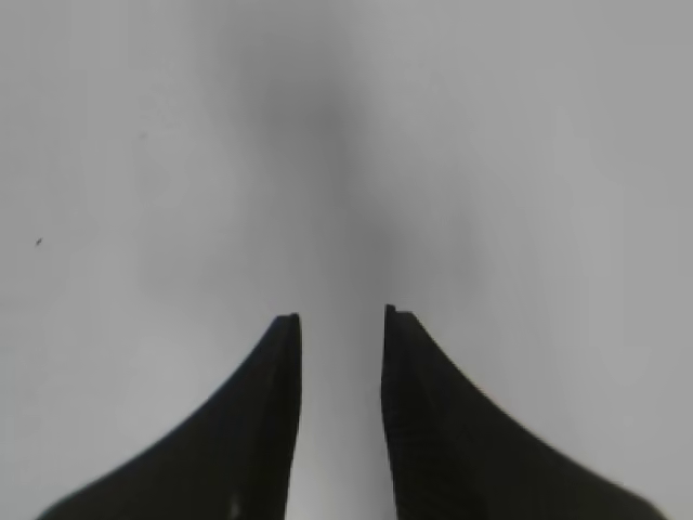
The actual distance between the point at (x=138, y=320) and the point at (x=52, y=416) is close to 5.1 cm.
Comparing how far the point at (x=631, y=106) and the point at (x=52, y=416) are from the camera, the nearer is the point at (x=52, y=416).
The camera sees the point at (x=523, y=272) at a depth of 25.7 cm.
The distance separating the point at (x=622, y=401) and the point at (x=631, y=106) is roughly 14.7 cm.
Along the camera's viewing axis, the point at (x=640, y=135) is 27.3 cm out.
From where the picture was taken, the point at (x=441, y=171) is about 25.8 cm away.
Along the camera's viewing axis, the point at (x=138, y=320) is 23.5 cm out.
